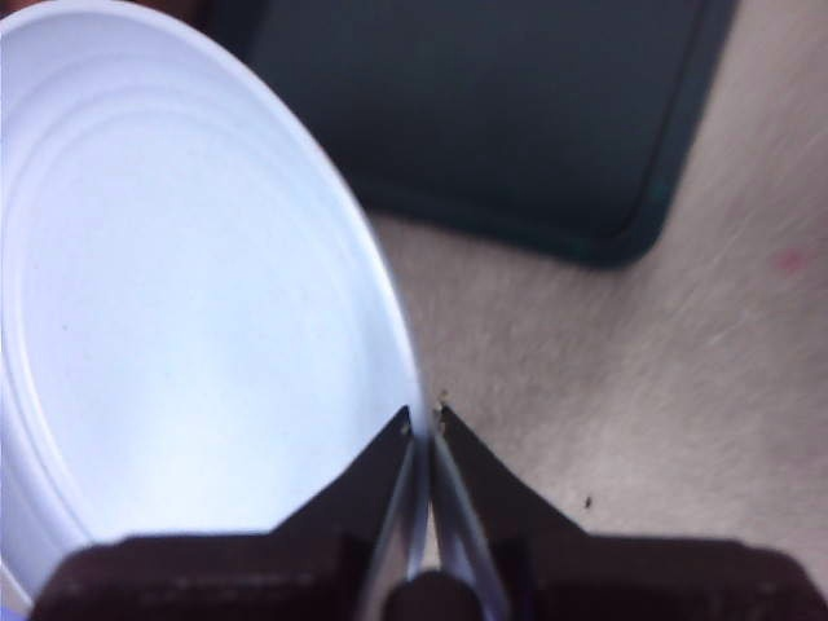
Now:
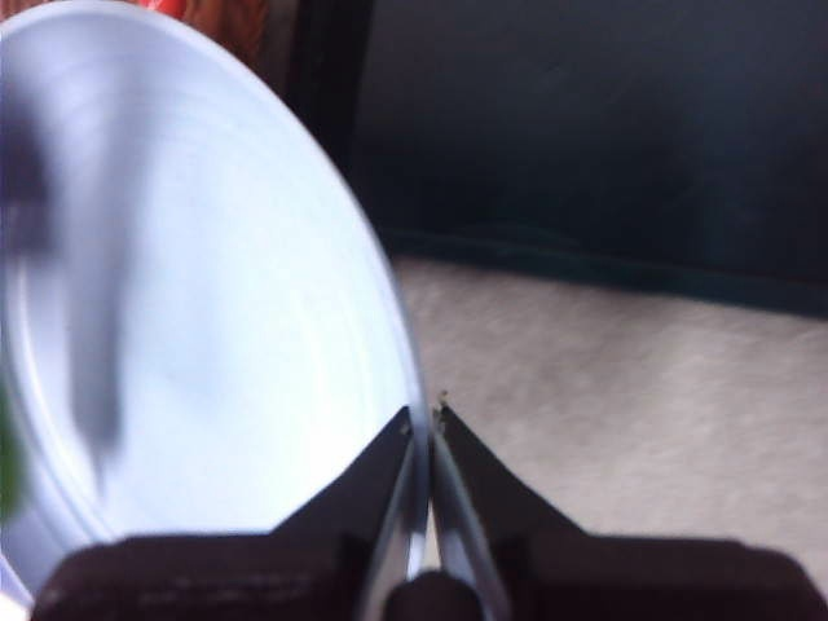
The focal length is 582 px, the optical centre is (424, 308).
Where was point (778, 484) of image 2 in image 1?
[532, 379]
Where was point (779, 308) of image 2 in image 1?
[549, 256]
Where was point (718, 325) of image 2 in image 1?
[510, 265]
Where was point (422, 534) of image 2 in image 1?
moved
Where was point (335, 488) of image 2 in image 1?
on the gripper
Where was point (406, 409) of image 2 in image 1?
on the gripper
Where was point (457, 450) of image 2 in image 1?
on the gripper
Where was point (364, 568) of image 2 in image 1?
on the gripper
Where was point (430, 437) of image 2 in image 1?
on the gripper
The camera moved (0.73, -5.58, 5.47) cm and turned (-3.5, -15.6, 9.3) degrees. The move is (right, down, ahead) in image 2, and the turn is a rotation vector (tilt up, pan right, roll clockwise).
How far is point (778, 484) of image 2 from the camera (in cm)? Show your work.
Match in image 1: (532, 379)
Lens distortion: small
Corrected for the turn = (532, 379) rotated by (3.5, 15.6, -9.3) degrees = (716, 314)
Disparity in y = 314 - 484 = -170 px
Pixels from centre = 314 - 308 = 6 px
Depth = (focal length · move down - pixels from centre · move ahead) / disparity = (582 · (-5.58) - 6 · 5.47) / (-170) = (-3247.56 - 32.82) / (-170) = -3280.38 / (-170) = 19.3 cm
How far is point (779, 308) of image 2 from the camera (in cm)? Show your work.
Match in image 1: (549, 256)
Lens distortion: small
Corrected for the turn = (549, 256) rotated by (3.5, 15.6, -9.3) degrees = (716, 177)
Disparity in y = 177 - 308 = -131 px
Pixels from centre = 177 - 308 = -131 px
Depth = (focal length · move down - pixels from centre · move ahead) / disparity = (582 · (-5.58) - (-131) · 5.47) / (-131) = (-3247.56 - (-716.57)) / (-131) = -2530.99 / (-131) = 19.3 cm
